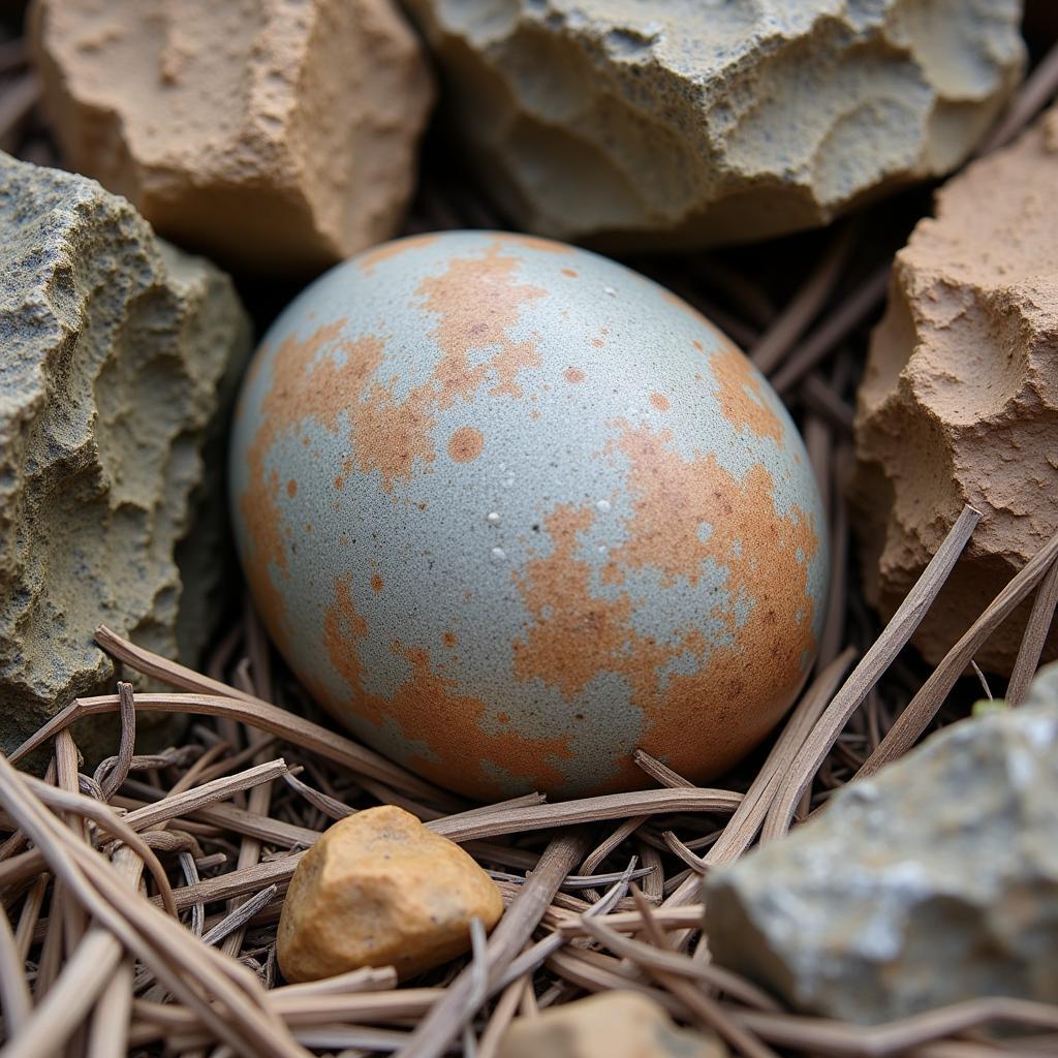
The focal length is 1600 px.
Please work out how wide the rock at (382,898) is. A rough figure will do. Write numbers in words. fifteen millimetres
How much is the width of the speckled egg at (527,516)? A rough figure will do. Write numbers in words. forty-three millimetres
How far are the rock at (382,898) and the speckled egg at (527,516) from each other? A rough figure will do. Write numbers in words. thirty-one millimetres
How much distance separates the camera from the rock at (382,898)? A rough figure will do. Write numbers in words. one hundred sixteen millimetres
How far off is the speckled egg at (527,516) from whoever took this picture? A rough figure will do. Write numbers in words. one hundred twenty-three millimetres
